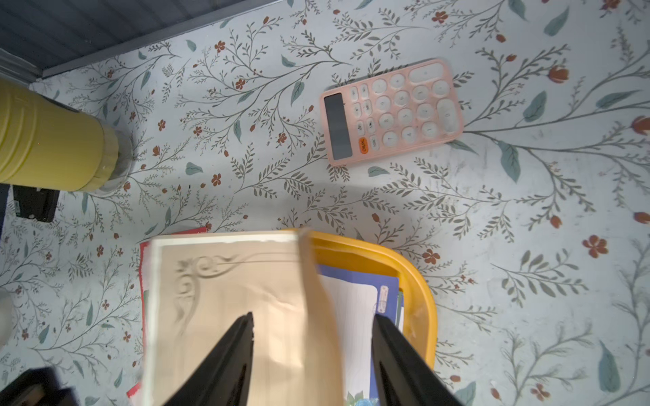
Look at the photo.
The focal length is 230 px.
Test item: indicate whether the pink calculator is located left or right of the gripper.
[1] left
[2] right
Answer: 2
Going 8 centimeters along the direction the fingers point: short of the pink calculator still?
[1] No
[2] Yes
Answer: 2
